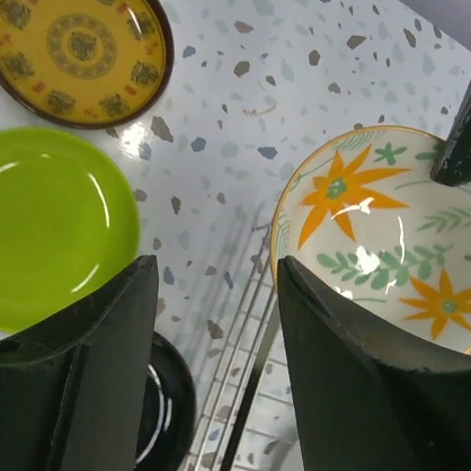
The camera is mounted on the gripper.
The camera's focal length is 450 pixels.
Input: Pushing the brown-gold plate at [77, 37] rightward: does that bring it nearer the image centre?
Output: Yes.
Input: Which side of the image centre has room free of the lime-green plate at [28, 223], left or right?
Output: Right.
